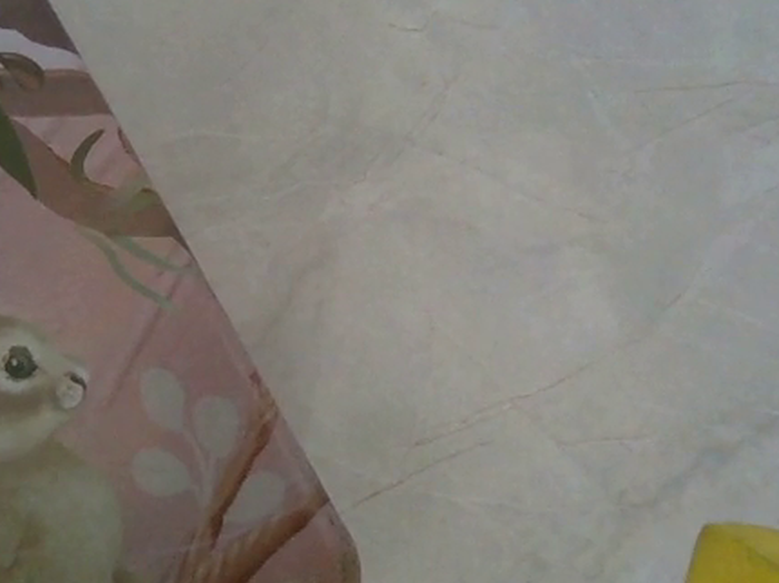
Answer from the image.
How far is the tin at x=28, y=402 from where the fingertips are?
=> 4.6 cm
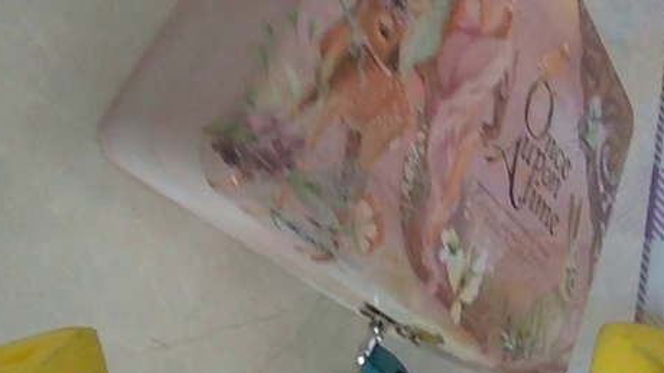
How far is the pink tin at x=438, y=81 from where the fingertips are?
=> 12.3 cm
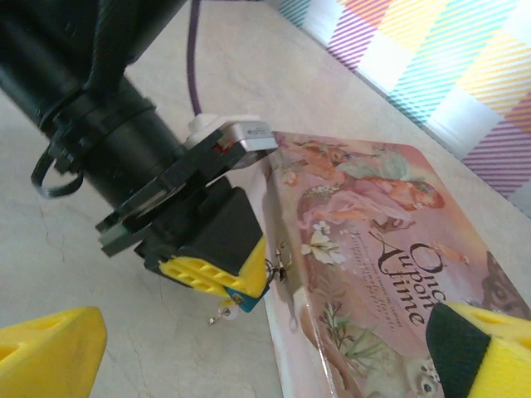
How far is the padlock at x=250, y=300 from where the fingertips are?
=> 12.5 cm
